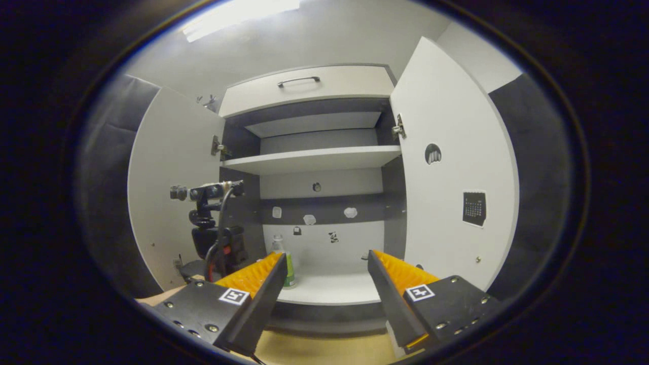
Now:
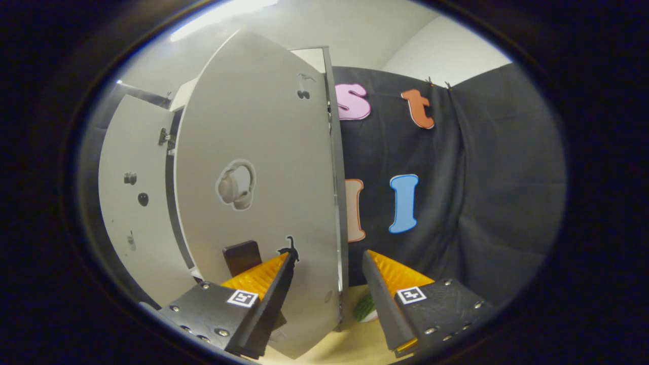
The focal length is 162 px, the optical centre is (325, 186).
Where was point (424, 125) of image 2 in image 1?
hidden
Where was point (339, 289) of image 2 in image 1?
hidden
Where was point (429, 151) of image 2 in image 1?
hidden
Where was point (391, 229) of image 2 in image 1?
hidden
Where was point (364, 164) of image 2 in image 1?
hidden
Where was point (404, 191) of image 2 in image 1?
hidden
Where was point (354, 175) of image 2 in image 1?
hidden
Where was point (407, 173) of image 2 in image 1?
hidden
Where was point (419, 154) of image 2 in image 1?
hidden
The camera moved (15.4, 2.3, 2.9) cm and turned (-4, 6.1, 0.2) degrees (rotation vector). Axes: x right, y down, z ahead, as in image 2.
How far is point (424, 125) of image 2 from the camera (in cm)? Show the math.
Match in image 1: hidden, so can't triangulate
Estimated depth ≈ 68.4 cm
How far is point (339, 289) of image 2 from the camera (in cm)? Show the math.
Match in image 1: hidden, so can't triangulate
Estimated depth ≈ 30.6 cm
